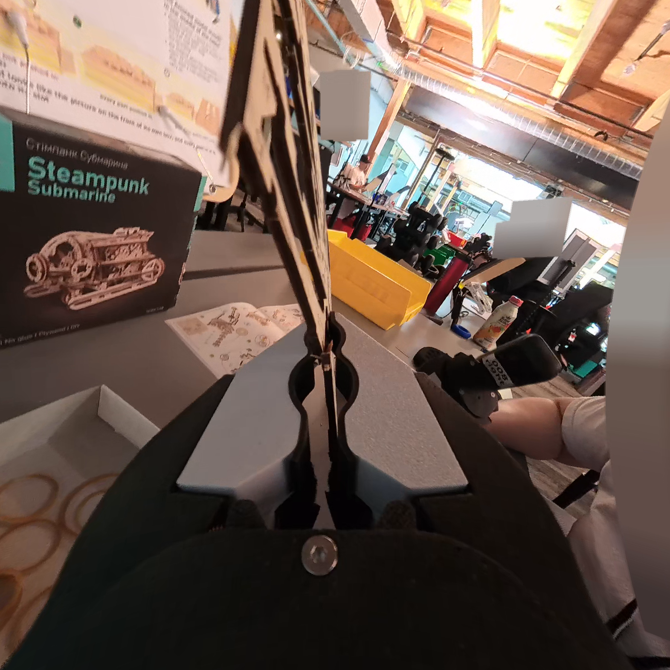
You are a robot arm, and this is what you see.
distance camera point [585, 358]
Measure in m. Number only.
4.01
whether point [28, 456] is farther from the viewer than point [232, 260]
Yes or no?
No
farther from camera: point [236, 205] than point [416, 247]? Yes or no?
Yes
Find the distance between point [28, 279] and the camera. Measure in m. Number only.
0.23
